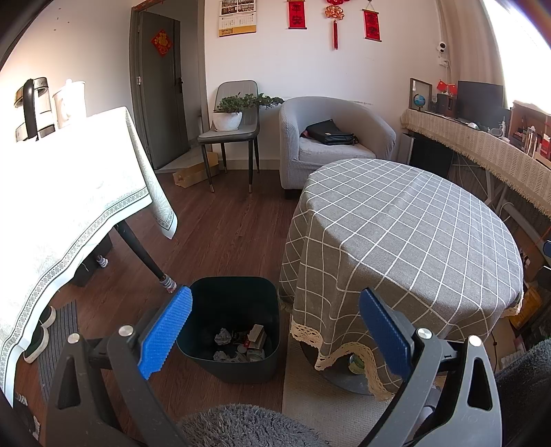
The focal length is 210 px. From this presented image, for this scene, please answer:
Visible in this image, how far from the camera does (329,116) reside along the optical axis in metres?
1.434

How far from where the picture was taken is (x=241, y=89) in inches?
55.42

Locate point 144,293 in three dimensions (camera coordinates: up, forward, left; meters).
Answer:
(-0.292, 0.777, 0.573)

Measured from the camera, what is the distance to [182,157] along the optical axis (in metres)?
2.427

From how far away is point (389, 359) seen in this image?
0.066 m

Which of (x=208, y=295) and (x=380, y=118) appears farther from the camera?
(x=380, y=118)

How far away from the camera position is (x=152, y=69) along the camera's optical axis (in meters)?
1.565

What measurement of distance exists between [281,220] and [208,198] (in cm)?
60.1

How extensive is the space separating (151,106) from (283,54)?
1.531m

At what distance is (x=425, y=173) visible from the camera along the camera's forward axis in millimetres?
466

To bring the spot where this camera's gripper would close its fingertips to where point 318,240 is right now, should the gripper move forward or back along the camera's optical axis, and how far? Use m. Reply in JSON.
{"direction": "forward", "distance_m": 0.145}

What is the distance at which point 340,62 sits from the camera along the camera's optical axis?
1244 millimetres

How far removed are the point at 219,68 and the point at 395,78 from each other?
1.493 metres

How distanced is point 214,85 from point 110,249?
1.504 meters

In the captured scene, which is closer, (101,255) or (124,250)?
(101,255)

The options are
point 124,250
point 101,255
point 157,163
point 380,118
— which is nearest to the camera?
point 101,255

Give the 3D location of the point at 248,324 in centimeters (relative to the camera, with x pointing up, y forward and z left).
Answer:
(-31.4, 63.2, 8.3)

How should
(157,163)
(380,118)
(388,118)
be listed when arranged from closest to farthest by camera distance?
1. (380,118)
2. (388,118)
3. (157,163)

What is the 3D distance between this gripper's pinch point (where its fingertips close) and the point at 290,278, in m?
0.330

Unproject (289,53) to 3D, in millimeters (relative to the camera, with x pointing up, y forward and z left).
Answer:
(1387, 1259, -125)

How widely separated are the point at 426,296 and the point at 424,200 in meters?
0.250

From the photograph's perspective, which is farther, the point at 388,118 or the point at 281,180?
the point at 388,118

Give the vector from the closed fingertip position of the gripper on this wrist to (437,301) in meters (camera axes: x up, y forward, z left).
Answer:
(-0.041, 0.030, -0.170)

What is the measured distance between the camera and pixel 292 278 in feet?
1.471

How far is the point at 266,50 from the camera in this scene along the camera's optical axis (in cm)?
125.5

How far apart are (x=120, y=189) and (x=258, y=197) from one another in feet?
3.451

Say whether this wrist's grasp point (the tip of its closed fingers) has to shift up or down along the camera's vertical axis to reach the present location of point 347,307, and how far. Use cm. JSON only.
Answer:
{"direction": "down", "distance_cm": 5.9}
